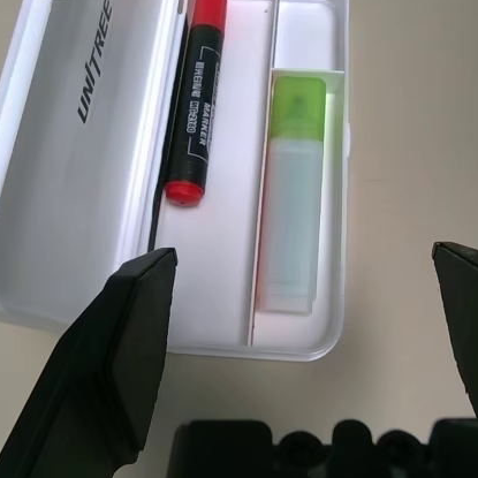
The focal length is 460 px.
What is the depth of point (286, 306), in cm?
18.8
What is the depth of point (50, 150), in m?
0.138
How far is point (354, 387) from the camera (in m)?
0.184
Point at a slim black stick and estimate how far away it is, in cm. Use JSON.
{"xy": [171, 141], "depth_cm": 20.6}
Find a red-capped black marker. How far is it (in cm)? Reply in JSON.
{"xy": [199, 98], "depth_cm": 21.0}
